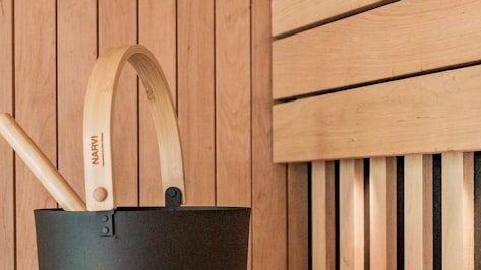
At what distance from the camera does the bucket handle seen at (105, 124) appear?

1.39 metres

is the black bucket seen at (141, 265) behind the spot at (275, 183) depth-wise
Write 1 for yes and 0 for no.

0

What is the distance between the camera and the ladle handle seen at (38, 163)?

1.48 metres

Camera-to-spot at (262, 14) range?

1.87 metres

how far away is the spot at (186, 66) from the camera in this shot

1.81 metres

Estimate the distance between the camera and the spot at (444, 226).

1.57 metres

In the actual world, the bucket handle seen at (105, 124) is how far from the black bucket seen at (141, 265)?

0.14 metres

